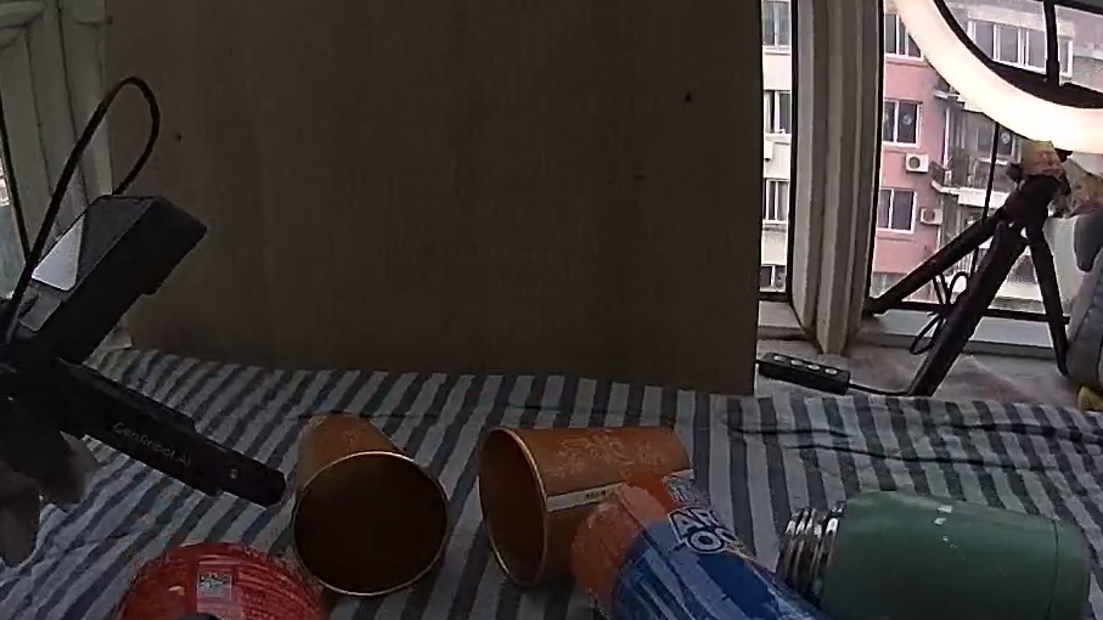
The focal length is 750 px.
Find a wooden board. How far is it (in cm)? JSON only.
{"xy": [463, 100], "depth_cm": 50.3}
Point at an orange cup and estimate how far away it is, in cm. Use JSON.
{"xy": [369, 517], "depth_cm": 36.3}
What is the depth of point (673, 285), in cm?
51.5
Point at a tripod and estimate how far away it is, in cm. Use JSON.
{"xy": [1011, 231], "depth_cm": 43.1}
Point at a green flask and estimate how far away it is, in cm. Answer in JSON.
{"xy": [984, 587], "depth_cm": 23.0}
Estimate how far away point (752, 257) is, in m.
0.494
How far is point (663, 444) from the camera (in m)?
0.354
